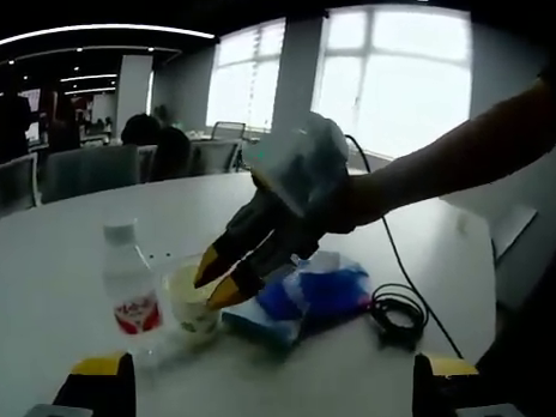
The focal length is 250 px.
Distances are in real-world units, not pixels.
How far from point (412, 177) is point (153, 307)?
29.6 centimetres

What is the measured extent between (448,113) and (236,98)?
119.65 inches

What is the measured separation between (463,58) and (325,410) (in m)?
2.51

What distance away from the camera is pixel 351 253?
20.75 inches

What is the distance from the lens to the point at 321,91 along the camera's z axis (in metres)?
2.71

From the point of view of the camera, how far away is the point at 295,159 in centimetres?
19.3

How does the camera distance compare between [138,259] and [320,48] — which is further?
[320,48]

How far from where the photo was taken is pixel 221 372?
24.4 cm

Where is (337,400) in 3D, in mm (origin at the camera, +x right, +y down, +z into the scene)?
(63, 208, 213)

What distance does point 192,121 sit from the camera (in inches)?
178.88

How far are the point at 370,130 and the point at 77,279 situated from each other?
259.0 cm

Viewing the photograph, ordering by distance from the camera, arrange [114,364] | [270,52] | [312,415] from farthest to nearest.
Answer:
1. [270,52]
2. [312,415]
3. [114,364]

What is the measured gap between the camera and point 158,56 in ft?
15.15

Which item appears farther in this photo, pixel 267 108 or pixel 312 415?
pixel 267 108

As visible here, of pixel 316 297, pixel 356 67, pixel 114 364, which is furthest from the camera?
pixel 356 67

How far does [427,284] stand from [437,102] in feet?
6.82

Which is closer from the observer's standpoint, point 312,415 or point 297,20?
point 312,415

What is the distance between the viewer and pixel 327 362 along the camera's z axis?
26.6cm

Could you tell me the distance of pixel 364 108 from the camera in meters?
2.38

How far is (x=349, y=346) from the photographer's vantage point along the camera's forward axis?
0.29 meters

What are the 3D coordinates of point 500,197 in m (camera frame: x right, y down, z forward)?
(1.755, -0.152, 1.444)

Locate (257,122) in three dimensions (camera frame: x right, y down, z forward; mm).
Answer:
(-311, -1247, 3546)

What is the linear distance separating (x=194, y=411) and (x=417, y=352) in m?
0.30
